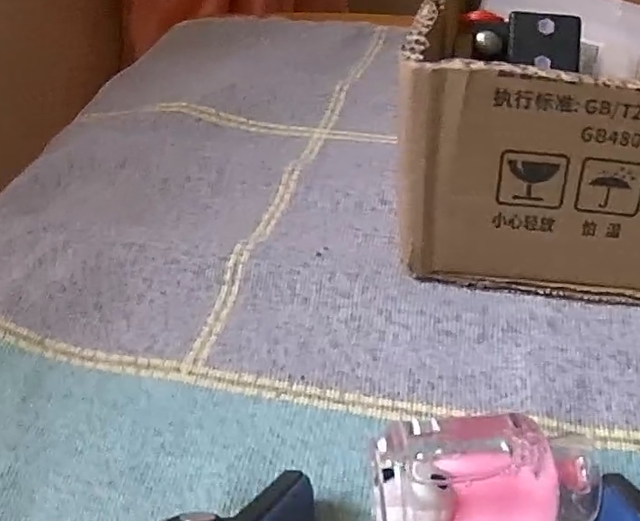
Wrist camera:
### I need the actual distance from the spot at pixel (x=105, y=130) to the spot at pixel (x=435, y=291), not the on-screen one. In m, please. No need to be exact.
0.19 m

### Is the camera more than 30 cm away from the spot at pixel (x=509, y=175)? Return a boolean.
False

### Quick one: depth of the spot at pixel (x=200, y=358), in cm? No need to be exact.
21 cm

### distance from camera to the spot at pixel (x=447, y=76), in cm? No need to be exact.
18 cm

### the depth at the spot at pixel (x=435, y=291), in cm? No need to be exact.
22 cm

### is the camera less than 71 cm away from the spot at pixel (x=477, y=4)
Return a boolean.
True

